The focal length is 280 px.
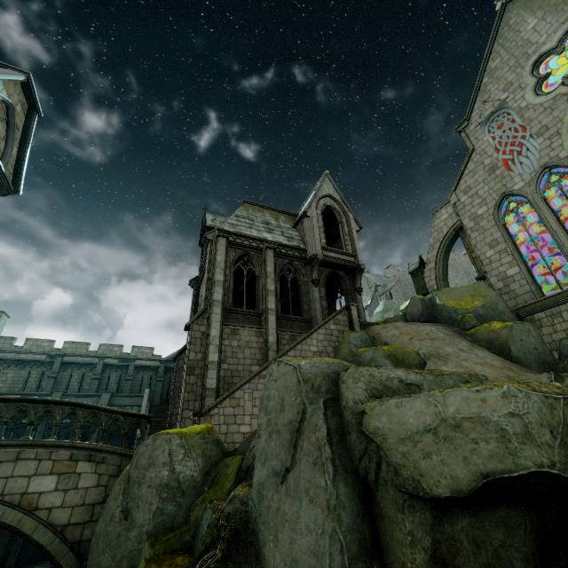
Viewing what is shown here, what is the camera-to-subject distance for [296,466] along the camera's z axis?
5.57 meters

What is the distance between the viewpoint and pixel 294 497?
17.4 feet

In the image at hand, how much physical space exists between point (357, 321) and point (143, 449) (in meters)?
11.9

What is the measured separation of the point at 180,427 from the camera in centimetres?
1283

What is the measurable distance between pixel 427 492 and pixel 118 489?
8.08m

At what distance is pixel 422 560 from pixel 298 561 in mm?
2099

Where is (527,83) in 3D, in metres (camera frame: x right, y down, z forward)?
(14.85, -12.20, 17.31)

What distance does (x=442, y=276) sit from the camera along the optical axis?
20547 mm

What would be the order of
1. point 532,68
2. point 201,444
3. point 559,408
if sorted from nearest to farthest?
1. point 559,408
2. point 201,444
3. point 532,68

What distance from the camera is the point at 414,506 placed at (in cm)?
410

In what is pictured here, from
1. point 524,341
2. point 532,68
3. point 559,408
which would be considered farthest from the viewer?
point 532,68

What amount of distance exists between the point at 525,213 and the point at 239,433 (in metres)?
25.4

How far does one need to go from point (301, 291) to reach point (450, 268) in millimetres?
38550

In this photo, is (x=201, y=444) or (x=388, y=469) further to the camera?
(x=201, y=444)

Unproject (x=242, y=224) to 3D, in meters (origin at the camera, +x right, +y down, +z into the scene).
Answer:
(-3.04, -4.41, 20.92)

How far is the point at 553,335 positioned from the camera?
46.1ft

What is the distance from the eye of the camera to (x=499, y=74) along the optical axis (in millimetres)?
19125

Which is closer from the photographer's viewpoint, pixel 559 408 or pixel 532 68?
pixel 559 408

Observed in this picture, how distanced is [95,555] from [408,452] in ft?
27.4

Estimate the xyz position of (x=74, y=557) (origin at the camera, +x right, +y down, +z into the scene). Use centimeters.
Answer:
(-578, 757, 785)

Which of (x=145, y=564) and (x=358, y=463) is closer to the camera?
(x=358, y=463)

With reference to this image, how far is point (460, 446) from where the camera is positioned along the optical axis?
12.2 feet

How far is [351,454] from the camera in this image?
5.24 m
